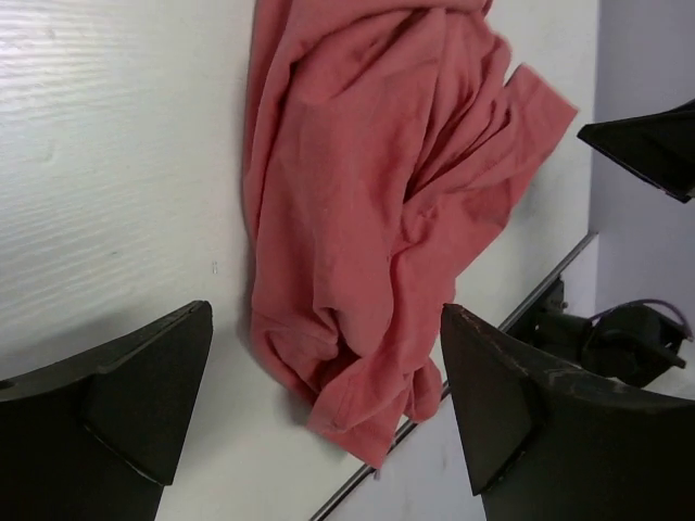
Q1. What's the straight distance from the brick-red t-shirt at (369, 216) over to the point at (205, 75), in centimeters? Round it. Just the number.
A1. 10

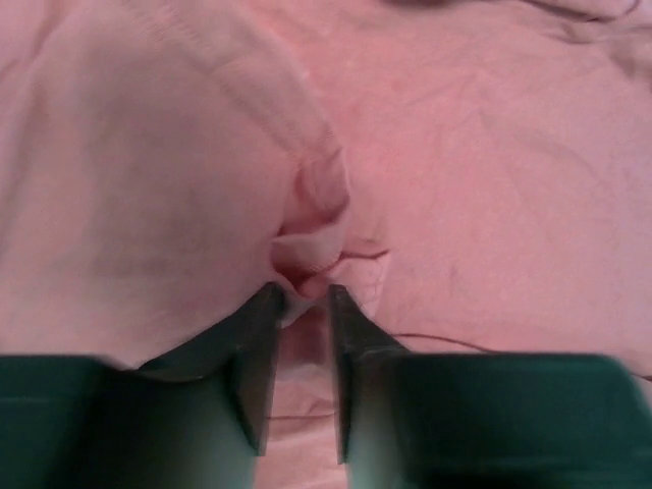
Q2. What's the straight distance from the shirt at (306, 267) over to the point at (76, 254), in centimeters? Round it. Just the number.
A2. 9

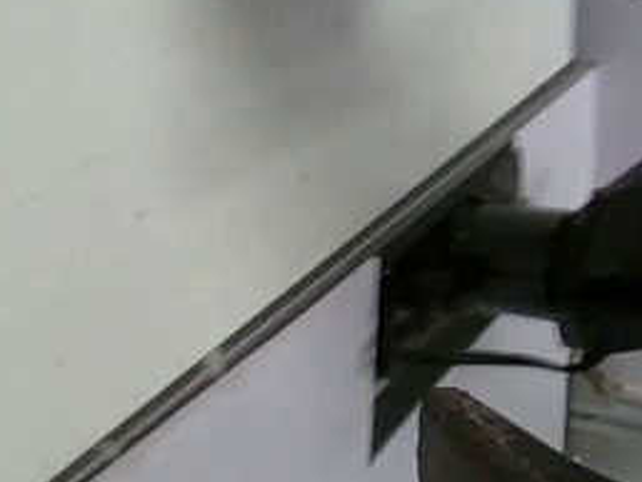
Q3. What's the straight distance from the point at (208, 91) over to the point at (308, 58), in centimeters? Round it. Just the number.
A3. 7

